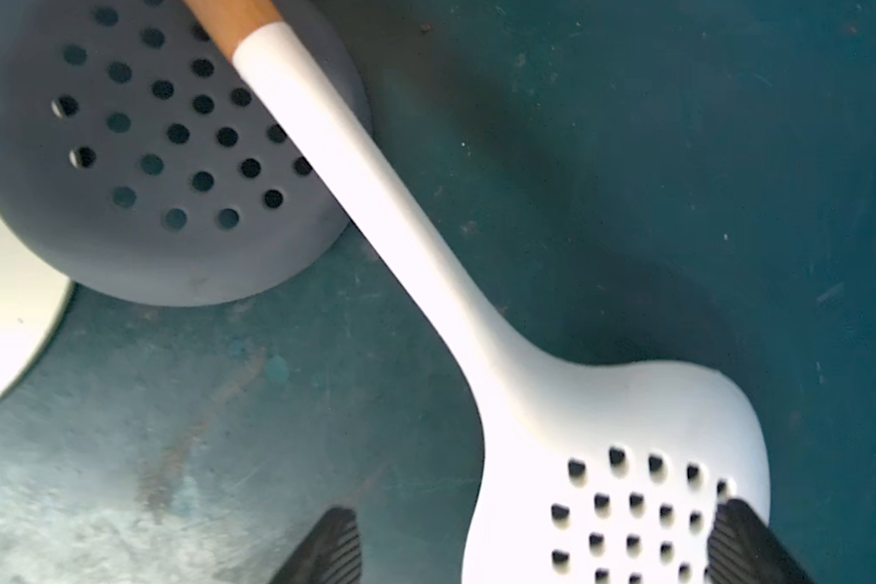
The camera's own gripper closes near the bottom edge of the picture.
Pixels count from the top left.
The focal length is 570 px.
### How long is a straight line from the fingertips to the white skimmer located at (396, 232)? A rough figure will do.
7 centimeters.

